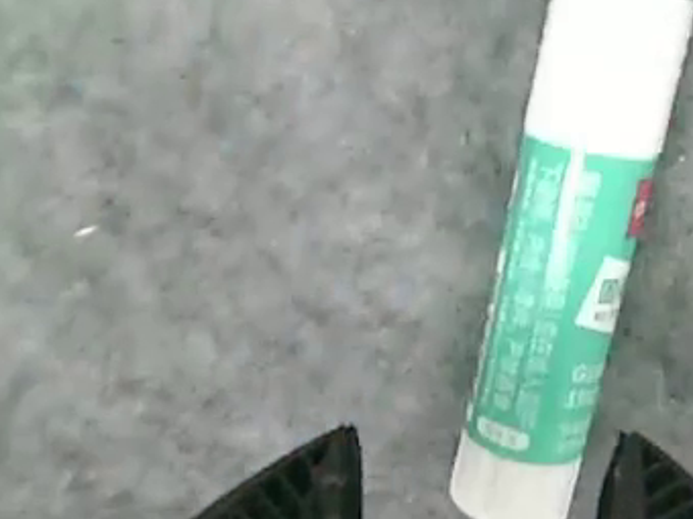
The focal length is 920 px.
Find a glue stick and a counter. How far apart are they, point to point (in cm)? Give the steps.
Glue stick: pixel (571, 255), depth ≈ 13.6 cm
Counter: pixel (80, 133), depth ≈ 14.1 cm
Gap across the image ≈ 7.7 cm
Depth gap = 14.1 - 13.6 = 0.5 cm
Straight-line distance = sqrt(gap across the image^2 + depth gap^2) = sqrt(7.7^2 + 0.5^2) = 7.7 cm
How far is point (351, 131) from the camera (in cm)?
14.2
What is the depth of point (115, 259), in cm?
14.7
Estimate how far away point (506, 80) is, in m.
0.141
